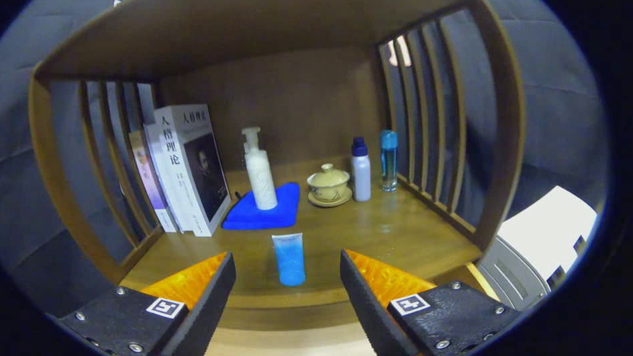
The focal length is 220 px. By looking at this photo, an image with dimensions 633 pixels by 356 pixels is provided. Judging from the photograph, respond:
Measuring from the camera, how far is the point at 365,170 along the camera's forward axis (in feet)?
1.304

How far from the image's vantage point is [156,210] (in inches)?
13.15

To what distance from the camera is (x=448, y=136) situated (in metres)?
0.292

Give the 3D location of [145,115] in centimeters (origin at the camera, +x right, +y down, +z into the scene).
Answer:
(-34.9, -14.6, 33.8)

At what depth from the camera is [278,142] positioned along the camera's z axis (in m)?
0.477

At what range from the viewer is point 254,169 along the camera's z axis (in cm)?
38.2

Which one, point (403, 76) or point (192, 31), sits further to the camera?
point (403, 76)

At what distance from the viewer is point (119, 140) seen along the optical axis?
25.3 cm

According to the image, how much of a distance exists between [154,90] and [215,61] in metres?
0.165

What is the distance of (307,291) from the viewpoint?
0.229 meters

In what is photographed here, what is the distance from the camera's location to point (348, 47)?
0.407 metres

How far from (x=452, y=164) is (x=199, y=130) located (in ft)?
1.440

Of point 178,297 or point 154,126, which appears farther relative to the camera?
point 154,126

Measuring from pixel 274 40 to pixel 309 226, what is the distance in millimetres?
375

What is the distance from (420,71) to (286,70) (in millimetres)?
275

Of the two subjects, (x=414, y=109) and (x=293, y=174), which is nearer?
(x=414, y=109)

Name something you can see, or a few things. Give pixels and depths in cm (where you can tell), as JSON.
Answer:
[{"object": "clear blue bottle", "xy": [388, 160]}, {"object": "dark blue cap", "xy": [360, 147], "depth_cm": 39.2}, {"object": "white pump bottle", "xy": [259, 170], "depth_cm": 38.4}, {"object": "small lidded ceramic cup", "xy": [329, 183], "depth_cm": 39.5}, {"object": "wooden countertop", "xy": [412, 234], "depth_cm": 30.6}, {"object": "small blue tube", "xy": [289, 258]}]

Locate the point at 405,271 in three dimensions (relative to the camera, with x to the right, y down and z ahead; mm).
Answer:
(116, 134, 238)
